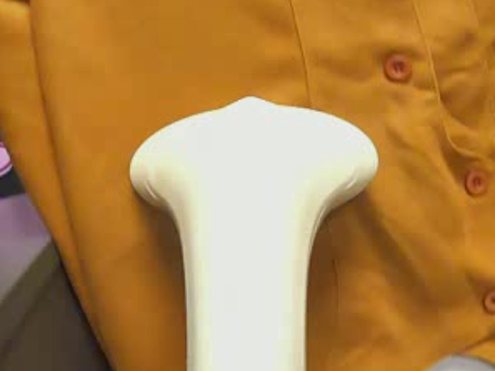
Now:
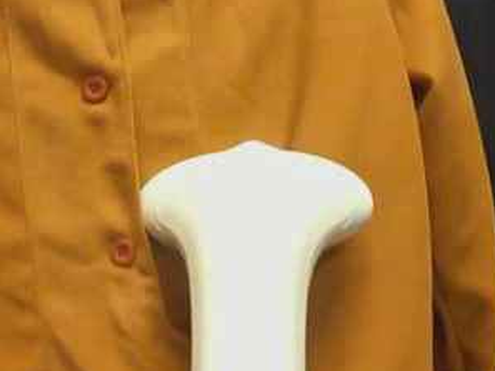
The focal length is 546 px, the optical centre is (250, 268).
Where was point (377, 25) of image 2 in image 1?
out of view
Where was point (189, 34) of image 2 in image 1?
out of view
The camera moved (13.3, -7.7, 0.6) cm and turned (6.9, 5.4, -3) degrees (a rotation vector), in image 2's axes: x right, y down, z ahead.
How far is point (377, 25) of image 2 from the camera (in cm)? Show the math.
In image 1: out of view, so can't triangulate
Estimated depth: about 30.0 cm
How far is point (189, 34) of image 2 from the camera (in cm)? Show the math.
In image 1: out of view, so can't triangulate
Estimated depth: about 28.5 cm
